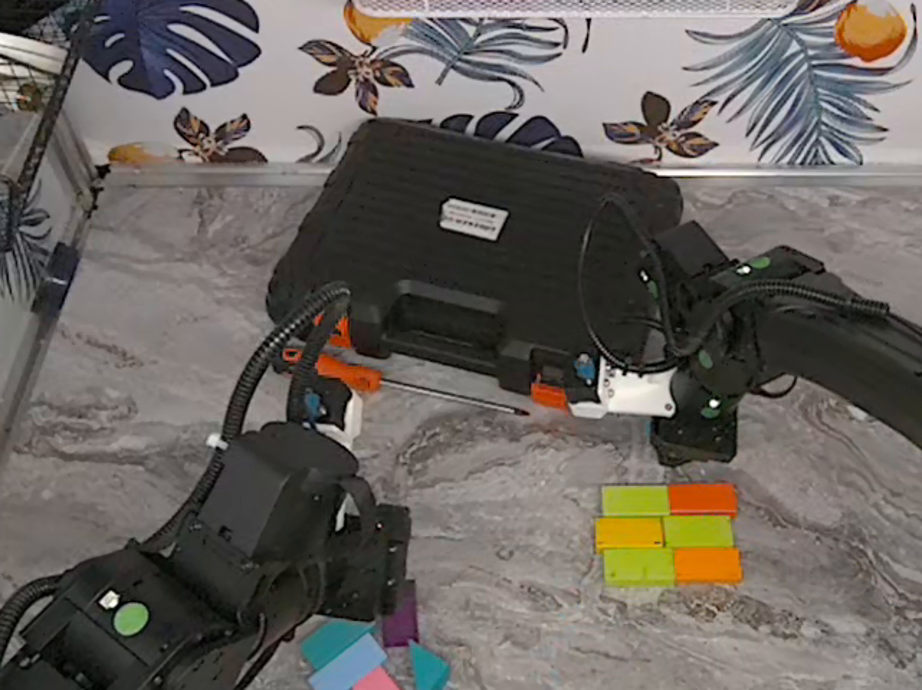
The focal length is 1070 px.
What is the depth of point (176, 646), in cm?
49.0
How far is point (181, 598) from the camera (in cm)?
51.6
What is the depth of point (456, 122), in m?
1.243
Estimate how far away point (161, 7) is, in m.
1.110
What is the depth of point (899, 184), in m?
1.255
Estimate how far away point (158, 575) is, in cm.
52.7
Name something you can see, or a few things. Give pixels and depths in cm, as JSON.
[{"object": "small teal block", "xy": [430, 677], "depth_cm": 86.1}]
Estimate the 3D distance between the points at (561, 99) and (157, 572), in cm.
78.6
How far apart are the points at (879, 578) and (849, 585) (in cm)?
2.8
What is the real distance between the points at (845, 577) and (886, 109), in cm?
55.1
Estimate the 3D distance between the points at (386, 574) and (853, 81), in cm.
78.9
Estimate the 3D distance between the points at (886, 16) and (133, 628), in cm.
94.0
